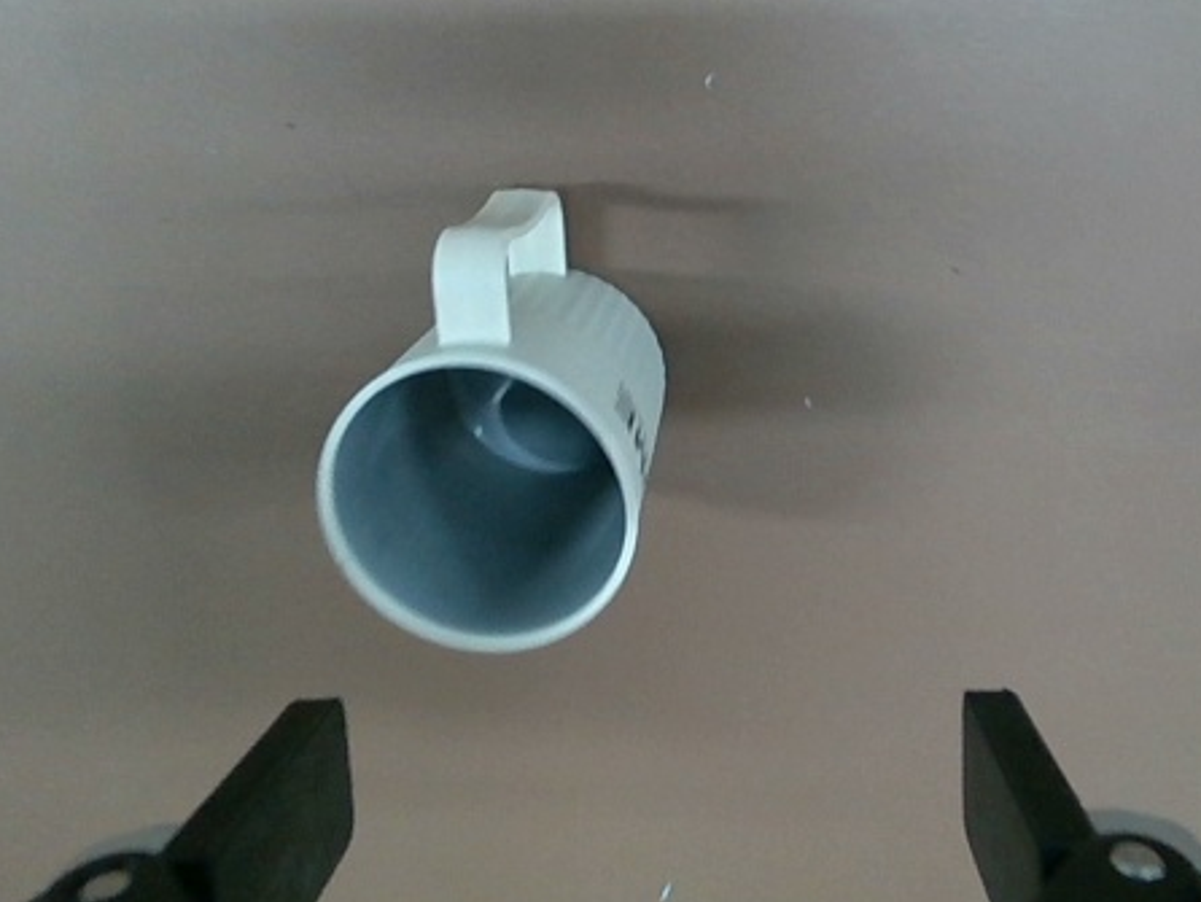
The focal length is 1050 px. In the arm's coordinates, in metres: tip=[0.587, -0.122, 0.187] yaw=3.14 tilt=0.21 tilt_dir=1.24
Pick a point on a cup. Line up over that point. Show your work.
Cup: at (504, 480)
Where the gripper would land: (728, 333)
Offset right in the picture ≈ -0.075 m
Offset up in the picture ≈ -0.048 m
Picture right, in the arm's axes = (cos(yaw), sin(yaw)) = (cos(3.14), sin(3.14)) = (-1.000, 0.002)
Picture up, in the arm's axes = (-sin(yaw), cos(yaw)) = (-0.002, -1.000)
Move = offset right · picture right + offset up · picture up = -0.075 · (-1.000, 0.002) + (-0.048) · (-0.002, -1.000) = (0.075, 0.048) m
Goal = tip + move = (0.587, -0.122) + (0.075, 0.048) = (0.662, -0.074) m
Length of the move = √(0.075² + 0.048²) = 0.089 m
Lined up before the move (within 0.02 m)? 0.089 ≥ 0.02, so no
